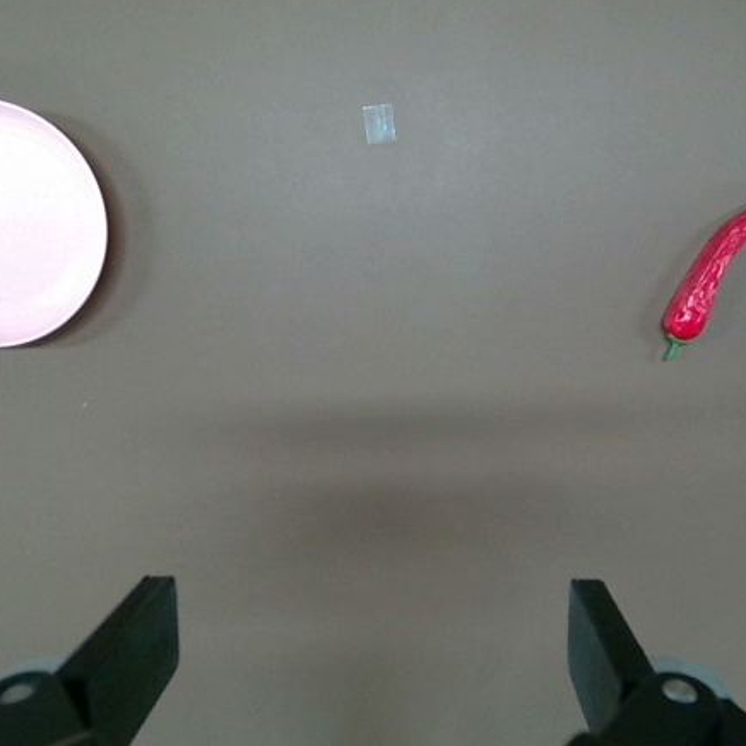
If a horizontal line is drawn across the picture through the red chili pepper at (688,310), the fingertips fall below it.
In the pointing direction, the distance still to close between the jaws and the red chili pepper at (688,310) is 14.9 inches.
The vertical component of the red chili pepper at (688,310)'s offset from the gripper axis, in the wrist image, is 2.2 inches up.
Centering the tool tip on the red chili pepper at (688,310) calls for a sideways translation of 9.0 inches to the right.
